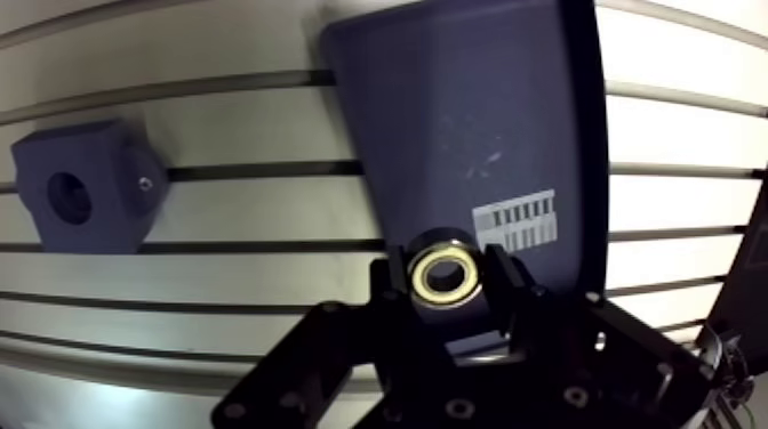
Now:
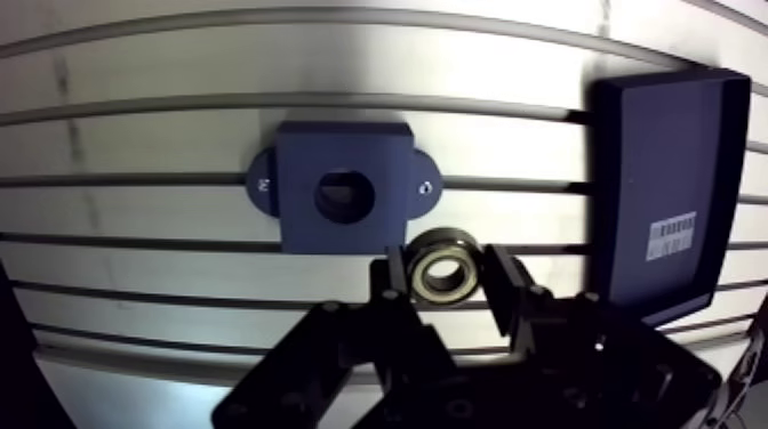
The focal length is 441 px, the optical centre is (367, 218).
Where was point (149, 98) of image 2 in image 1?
out of view
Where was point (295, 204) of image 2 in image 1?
[39, 208]
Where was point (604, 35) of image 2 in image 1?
out of view
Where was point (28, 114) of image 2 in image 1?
out of view
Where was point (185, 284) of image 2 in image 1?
[15, 282]
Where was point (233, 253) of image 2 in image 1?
[36, 254]
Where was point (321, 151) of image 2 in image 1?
[43, 157]
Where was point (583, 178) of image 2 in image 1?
[348, 155]
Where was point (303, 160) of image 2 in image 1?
[33, 167]
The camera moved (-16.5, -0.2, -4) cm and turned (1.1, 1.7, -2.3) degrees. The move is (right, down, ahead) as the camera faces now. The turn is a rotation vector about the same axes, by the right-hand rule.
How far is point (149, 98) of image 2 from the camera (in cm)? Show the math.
Match in image 1: out of view, so can't triangulate
Estimated depth: about 24.5 cm
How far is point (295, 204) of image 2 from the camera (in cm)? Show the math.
Match in image 1: (39, 208)
Lens distortion: too large to triangulate
Estimated depth: about 24.7 cm
